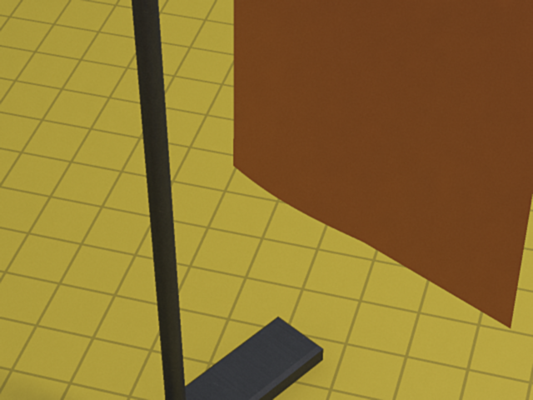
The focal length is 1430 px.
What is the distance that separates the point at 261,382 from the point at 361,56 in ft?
0.942

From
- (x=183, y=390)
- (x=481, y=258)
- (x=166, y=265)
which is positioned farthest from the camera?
(x=183, y=390)

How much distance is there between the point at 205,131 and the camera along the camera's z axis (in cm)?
81.2

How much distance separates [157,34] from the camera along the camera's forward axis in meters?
0.494

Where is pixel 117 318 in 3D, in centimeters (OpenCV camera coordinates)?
(-7.4, 5.9, 70.5)

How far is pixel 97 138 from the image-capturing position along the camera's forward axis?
0.807m

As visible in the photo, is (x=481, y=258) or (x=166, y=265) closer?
(x=481, y=258)

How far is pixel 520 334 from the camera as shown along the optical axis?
27.37 inches

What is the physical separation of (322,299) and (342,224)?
10.66 inches

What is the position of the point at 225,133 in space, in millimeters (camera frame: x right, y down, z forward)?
(-23, -38, 810)

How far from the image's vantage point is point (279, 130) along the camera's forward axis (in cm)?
44.2

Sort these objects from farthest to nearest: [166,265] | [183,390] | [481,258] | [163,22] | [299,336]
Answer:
1. [163,22]
2. [299,336]
3. [183,390]
4. [166,265]
5. [481,258]

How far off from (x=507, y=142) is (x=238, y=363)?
311 millimetres

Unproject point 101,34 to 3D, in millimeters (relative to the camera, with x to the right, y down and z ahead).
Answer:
(-102, -102, 881)

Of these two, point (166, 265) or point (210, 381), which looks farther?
point (210, 381)

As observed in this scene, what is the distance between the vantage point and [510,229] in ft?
1.298

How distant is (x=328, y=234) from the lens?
2.454ft

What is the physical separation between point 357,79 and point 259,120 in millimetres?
50

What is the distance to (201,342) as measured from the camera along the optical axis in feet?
2.273

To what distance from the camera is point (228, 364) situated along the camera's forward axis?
666 millimetres

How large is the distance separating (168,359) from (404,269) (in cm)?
17.0

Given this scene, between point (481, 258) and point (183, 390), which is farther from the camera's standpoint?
point (183, 390)

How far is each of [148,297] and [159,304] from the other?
0.434 ft
